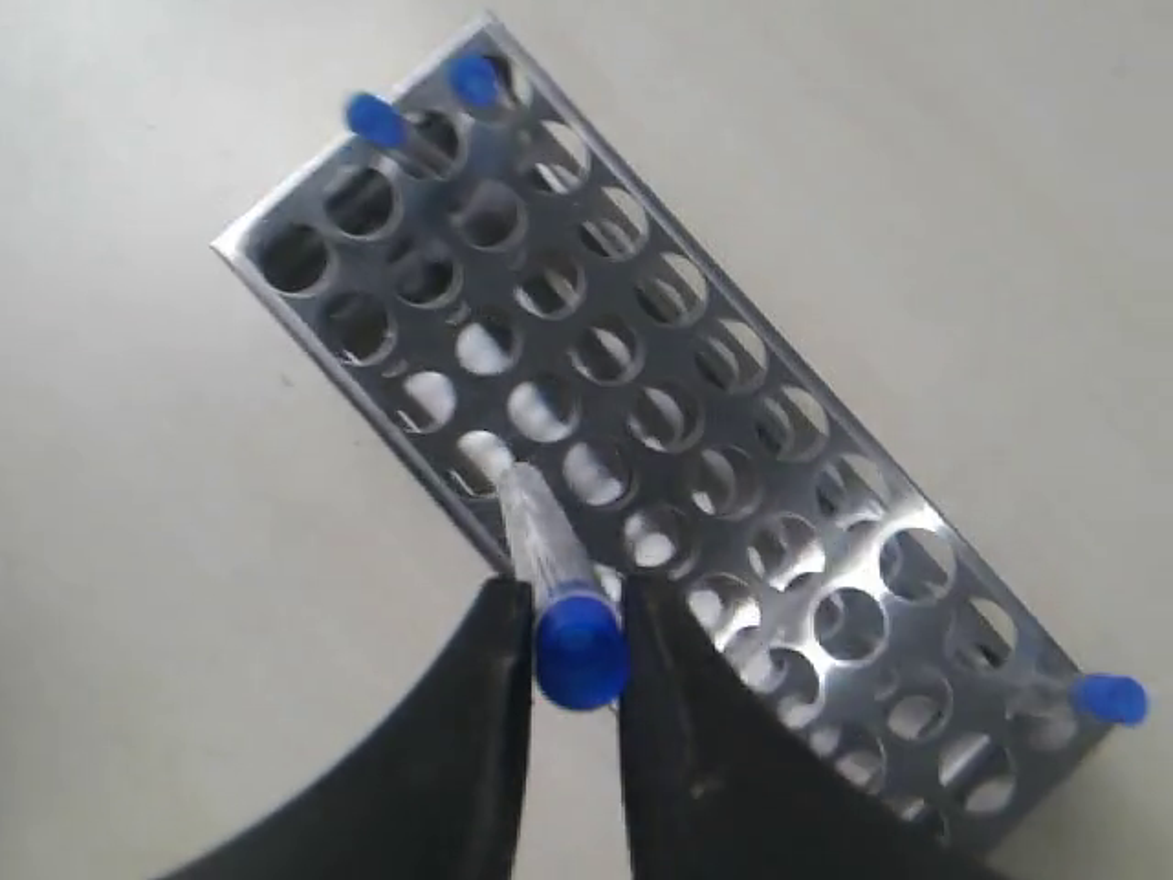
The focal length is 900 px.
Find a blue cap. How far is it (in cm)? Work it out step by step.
Location: (580, 649)
Opposite edges: (581, 594), (581, 710)
Size in the image = 710 - 594 = 116 px
Actual size: about 1.5 cm
Depth = focal length * actual size / size in the image = 900 * 1.5 / 116 = 11.6 cm
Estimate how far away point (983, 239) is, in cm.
36.2
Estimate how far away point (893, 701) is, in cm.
25.8
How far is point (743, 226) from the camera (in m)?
0.36
